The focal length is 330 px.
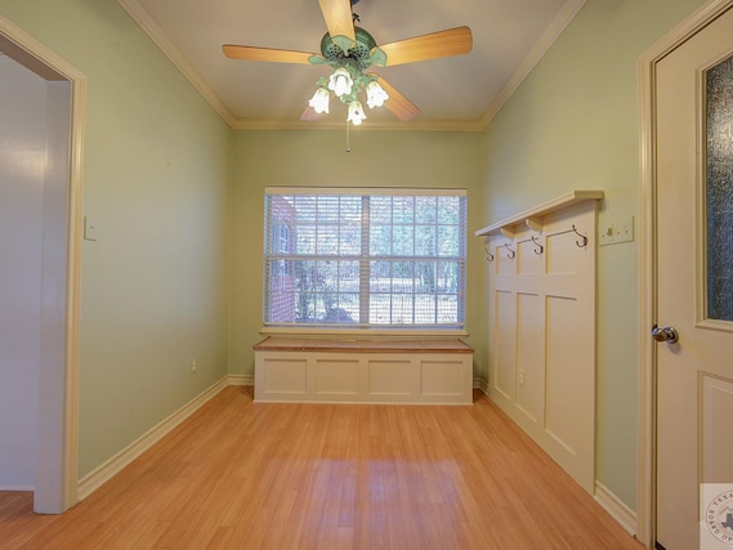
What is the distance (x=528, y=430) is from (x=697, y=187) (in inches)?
74.1

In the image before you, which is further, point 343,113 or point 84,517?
point 343,113

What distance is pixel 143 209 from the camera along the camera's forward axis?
7.02 ft

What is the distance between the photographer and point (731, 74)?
1192 millimetres

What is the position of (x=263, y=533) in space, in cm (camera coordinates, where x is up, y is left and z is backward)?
(-117, 47, -148)

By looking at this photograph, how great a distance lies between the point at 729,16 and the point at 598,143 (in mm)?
643

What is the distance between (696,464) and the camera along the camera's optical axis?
1.27 m

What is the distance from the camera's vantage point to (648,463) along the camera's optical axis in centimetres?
145

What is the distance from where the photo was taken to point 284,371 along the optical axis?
311 centimetres

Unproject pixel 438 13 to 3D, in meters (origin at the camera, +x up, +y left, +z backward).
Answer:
(1.62, -0.44, -2.05)

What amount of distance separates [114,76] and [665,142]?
2791 mm

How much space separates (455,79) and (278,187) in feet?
6.55

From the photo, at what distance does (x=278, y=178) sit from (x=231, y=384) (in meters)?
2.28

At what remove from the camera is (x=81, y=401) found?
1.67m

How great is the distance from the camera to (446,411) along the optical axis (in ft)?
9.67

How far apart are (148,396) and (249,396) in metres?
1.14

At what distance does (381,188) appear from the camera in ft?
11.7

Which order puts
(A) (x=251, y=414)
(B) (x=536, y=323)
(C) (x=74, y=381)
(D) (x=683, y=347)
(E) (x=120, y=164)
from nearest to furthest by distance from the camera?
(D) (x=683, y=347), (C) (x=74, y=381), (E) (x=120, y=164), (B) (x=536, y=323), (A) (x=251, y=414)

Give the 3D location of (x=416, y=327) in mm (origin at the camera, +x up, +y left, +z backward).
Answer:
(-573, -541, -3594)

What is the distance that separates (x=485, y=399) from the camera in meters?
3.20

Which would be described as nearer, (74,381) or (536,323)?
(74,381)

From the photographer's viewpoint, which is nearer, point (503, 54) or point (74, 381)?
point (74, 381)

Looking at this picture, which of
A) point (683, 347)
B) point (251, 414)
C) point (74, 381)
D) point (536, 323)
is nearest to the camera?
point (683, 347)
